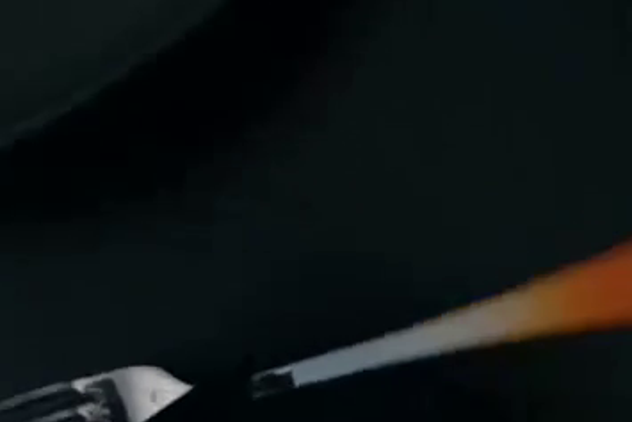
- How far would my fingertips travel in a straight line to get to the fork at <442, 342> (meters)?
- 0.025 meters
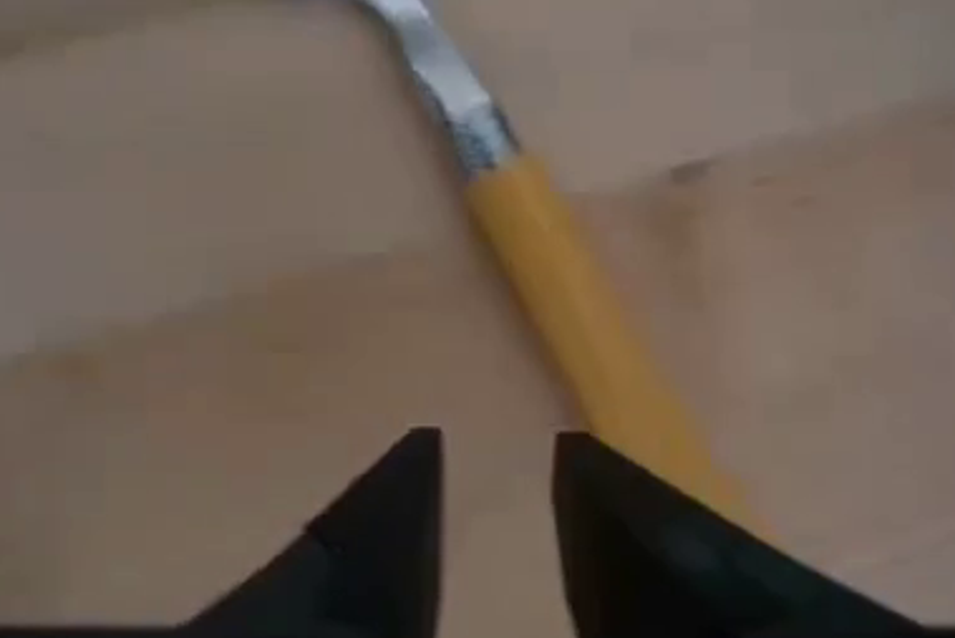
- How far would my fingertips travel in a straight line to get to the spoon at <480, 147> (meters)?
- 0.068 meters
